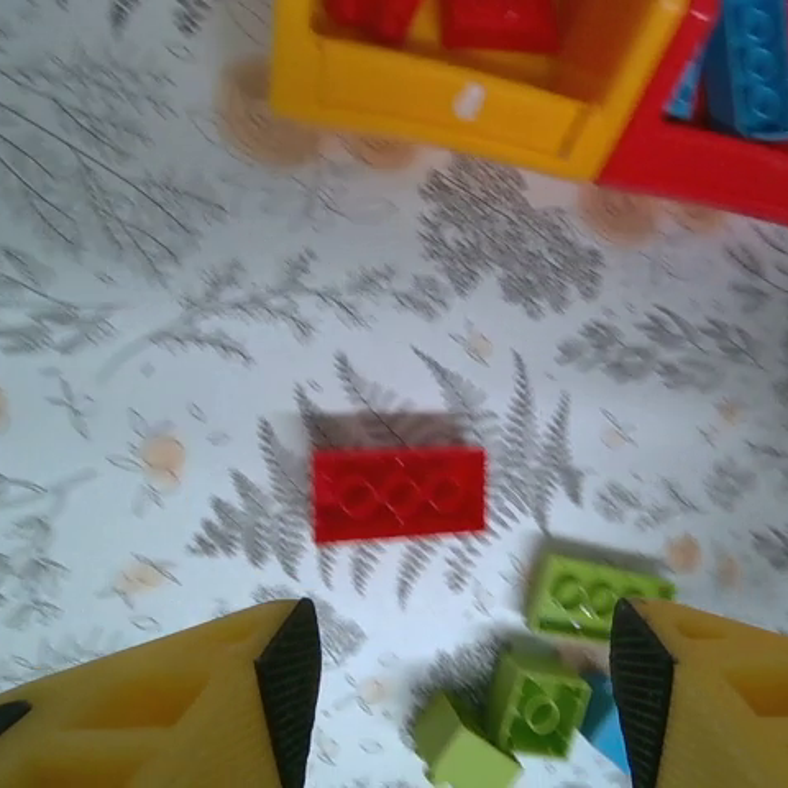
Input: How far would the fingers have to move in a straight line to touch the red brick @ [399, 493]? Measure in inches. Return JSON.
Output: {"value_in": 5.5}
